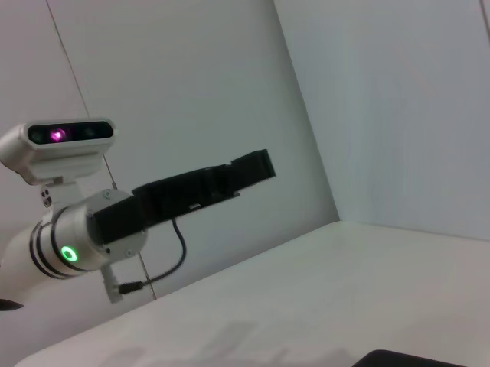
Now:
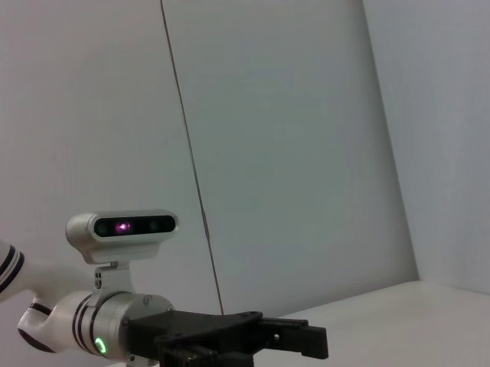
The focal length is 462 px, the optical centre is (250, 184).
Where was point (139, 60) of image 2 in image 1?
[16, 26]
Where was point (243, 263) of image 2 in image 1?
[164, 230]
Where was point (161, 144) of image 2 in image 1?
[56, 117]
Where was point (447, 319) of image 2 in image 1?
[362, 258]
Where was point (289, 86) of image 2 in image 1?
[189, 40]
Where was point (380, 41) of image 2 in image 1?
out of view
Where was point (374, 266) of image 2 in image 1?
[297, 213]
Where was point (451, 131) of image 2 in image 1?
[352, 73]
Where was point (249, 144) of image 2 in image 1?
[154, 106]
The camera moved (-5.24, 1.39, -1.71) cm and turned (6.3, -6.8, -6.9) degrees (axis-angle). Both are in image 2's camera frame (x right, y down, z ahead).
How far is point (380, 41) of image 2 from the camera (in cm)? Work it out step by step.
In image 1: out of view, so can't triangulate
Depth by eye ≈ 82.3 cm
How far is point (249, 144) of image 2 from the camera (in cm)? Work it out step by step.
In image 1: (154, 106)
Lens distortion: small
Corrected for the turn = (154, 106) rotated by (-6.3, 6.8, 6.9) degrees = (218, 151)
Disparity in x = 218 − 249 = -31 px
Pixels from centre = 218 − 250 = -32 px
Depth = (focal length × move right − pixels from centre × move ahead) / disparity = (462 × (-5.24) − (-32) × (-1.71)) / (-31) = (-2420.88 − 54.72) / (-31) = -2475.6 / (-31) = 79.9 cm
